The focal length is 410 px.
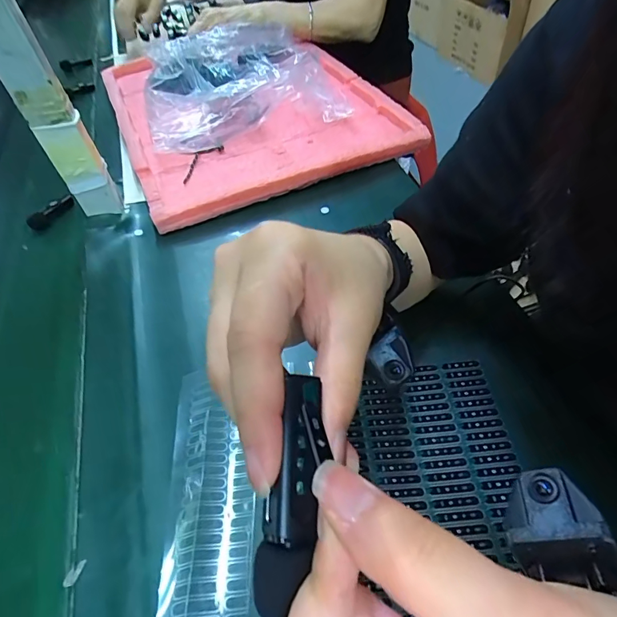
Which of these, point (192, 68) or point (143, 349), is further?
point (192, 68)

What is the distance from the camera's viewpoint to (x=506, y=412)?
32.9 cm

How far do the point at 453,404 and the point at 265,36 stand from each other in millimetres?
679

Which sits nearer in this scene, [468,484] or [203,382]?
[468,484]

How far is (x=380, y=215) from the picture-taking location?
1.770 ft

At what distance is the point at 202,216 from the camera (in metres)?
0.498

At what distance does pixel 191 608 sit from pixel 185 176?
0.472m

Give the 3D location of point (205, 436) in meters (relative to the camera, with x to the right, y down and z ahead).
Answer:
(-0.079, 0.098, 0.317)

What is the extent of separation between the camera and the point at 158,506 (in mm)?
300

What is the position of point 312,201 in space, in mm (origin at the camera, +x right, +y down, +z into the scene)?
(5, -137, 528)

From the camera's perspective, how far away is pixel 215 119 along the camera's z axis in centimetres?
51.7

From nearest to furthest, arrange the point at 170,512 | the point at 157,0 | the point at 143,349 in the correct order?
the point at 170,512
the point at 143,349
the point at 157,0

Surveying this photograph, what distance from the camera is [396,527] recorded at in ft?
0.289

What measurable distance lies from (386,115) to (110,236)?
40.8cm

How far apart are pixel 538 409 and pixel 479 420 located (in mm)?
47

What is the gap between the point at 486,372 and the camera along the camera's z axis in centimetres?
35.1

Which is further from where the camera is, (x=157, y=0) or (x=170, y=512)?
(x=157, y=0)

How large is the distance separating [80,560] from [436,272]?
0.326m

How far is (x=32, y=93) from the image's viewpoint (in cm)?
39.9

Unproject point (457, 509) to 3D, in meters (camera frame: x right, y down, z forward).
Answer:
(0.103, 0.139, 0.287)

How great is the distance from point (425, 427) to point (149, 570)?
21.9cm

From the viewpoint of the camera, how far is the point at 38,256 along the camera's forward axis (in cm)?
51.9

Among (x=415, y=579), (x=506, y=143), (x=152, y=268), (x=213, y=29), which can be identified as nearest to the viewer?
(x=415, y=579)
